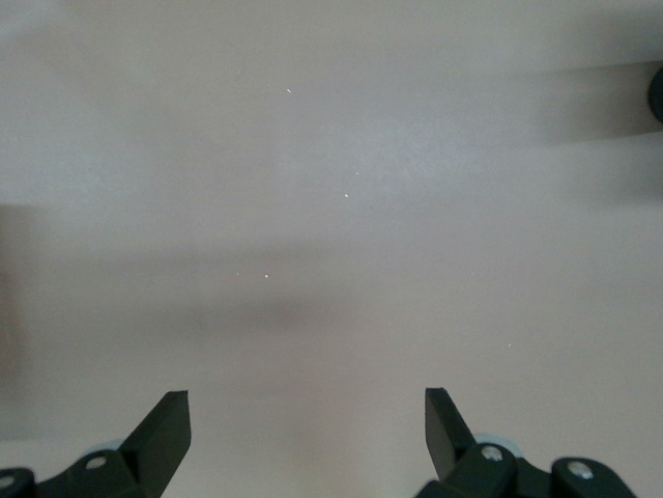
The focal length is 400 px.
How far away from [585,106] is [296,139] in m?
0.417

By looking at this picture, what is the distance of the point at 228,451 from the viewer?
66.5 cm

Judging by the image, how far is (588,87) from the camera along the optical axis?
563 mm

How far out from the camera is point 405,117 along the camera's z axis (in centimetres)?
58.0

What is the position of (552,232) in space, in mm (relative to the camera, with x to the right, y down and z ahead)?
(327, -26, 595)

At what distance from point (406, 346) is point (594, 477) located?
1.797 ft

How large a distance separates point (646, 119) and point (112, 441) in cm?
96.9

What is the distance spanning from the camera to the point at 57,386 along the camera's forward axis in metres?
0.657

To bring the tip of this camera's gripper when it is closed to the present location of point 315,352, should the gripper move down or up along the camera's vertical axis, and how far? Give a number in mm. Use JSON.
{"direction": "down", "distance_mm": 101}

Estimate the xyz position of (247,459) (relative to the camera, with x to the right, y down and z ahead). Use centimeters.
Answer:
(-14.5, 34.8, 66.6)

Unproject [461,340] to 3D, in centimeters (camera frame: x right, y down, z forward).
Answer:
(19.9, 14.1, 62.5)

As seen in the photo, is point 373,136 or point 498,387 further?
point 498,387

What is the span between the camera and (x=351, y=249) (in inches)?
24.01

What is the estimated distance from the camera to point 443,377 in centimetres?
63.5

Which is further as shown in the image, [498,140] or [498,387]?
[498,387]

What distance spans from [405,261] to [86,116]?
525 millimetres

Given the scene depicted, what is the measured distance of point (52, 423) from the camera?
66.8cm

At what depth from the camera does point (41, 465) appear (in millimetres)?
680

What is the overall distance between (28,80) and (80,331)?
0.388m

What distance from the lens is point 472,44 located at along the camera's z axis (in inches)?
22.09

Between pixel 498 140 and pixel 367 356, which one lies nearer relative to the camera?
pixel 498 140

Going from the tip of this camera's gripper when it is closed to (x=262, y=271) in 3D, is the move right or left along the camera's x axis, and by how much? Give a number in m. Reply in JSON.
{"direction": "left", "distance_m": 0.099}

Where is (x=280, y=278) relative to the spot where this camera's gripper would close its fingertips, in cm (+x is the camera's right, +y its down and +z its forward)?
(-7.2, -1.7, 45.6)

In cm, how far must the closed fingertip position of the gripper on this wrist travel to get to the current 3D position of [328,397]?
51.3

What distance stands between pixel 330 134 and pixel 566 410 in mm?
570
